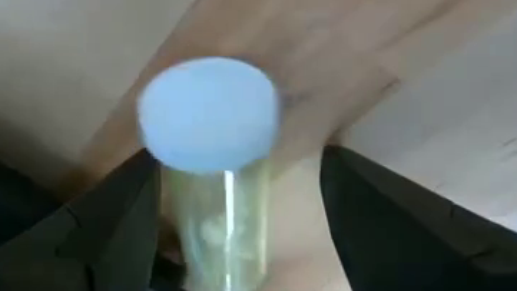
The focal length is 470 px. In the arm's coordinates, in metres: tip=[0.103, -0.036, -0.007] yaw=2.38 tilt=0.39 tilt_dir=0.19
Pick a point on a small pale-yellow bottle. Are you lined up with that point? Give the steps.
Small pale-yellow bottle: pixel (209, 105)
Where the gripper would land: (241, 165)
Gap right in the picture ≈ -0.008 m
Gap up in the picture ≈ 0.017 m
Picture right, in the arm's axes = (cos(yaw), sin(yaw)) = (cos(2.38), sin(2.38)) = (-0.724, 0.690)
Picture up, in the arm's axes = (-sin(yaw), cos(yaw)) = (-0.690, -0.724)
Move = gap right × picture right + gap up × picture up = -0.008 × (-0.724, 0.690) + 0.017 × (-0.690, -0.724) = (-0.006, -0.018) m
Goal = tip + move = (0.103, -0.036) + (-0.006, -0.018) = (0.097, -0.054) m
Length of the move = √((-0.006)² + (-0.018)²) = 0.019 m
Lined up (within 0.02 m)? 0.019 < 0.02, so yes
